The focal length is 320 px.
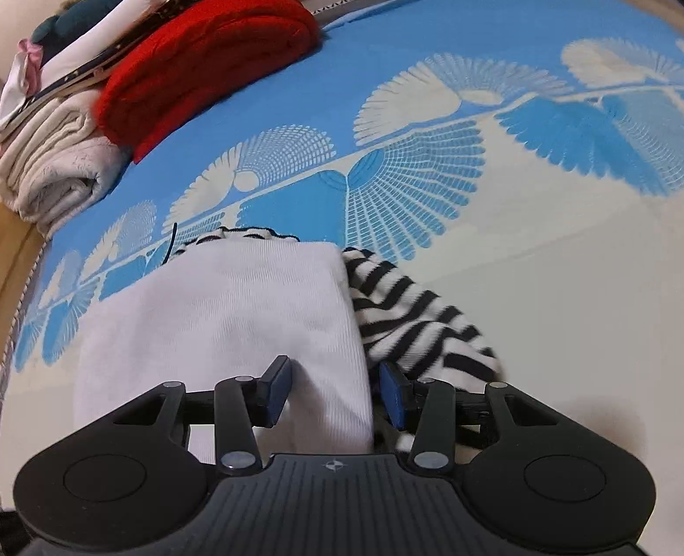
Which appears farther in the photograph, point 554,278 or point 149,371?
point 554,278

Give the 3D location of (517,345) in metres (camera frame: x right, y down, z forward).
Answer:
(0.106, 0.040, 0.175)

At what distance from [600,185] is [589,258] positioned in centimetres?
7.7

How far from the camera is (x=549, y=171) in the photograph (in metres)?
0.225

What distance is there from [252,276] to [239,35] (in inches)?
25.40

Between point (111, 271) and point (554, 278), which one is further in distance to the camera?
point (111, 271)

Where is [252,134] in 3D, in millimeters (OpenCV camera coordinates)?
(-145, -234, 484)

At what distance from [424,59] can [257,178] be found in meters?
0.309

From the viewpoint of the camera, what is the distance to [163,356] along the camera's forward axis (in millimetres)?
157

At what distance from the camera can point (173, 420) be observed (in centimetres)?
6.7

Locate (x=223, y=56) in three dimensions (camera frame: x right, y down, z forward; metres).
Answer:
(-0.256, -0.489, 0.565)

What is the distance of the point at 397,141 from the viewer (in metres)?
0.322

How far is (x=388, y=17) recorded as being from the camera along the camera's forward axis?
0.590 meters

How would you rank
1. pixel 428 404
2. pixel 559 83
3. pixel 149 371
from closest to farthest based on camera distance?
pixel 428 404
pixel 149 371
pixel 559 83

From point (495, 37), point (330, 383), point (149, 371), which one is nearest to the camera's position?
point (330, 383)

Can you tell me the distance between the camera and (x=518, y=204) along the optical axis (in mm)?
224

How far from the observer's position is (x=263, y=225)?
34.1 centimetres

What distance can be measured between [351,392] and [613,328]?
167mm

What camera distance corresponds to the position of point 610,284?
16.2 centimetres

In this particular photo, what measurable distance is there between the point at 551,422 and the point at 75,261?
0.877m

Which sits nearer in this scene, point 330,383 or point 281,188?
point 330,383

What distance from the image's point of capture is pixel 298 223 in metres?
0.318

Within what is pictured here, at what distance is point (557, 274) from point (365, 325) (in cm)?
13.9
